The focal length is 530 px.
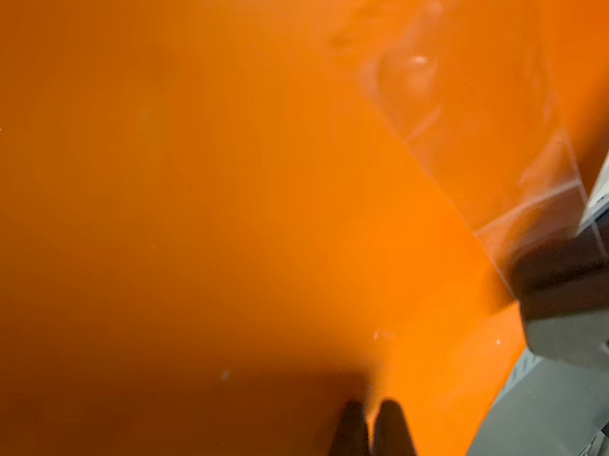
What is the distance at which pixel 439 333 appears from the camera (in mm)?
107

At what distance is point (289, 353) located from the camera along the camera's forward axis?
8.4cm

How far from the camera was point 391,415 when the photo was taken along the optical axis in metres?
0.09

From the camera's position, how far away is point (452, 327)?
109mm

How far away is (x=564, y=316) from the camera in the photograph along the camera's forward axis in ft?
0.32

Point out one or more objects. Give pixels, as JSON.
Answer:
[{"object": "paper", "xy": [42, 76]}]

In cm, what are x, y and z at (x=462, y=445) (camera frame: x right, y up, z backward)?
(4.1, -5.0, -14.0)

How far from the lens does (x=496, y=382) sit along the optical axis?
13.5cm

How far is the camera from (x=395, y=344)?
3.92 inches

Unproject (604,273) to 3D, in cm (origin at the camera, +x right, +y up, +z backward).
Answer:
(5.4, -0.8, -9.2)

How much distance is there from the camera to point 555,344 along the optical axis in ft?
0.34
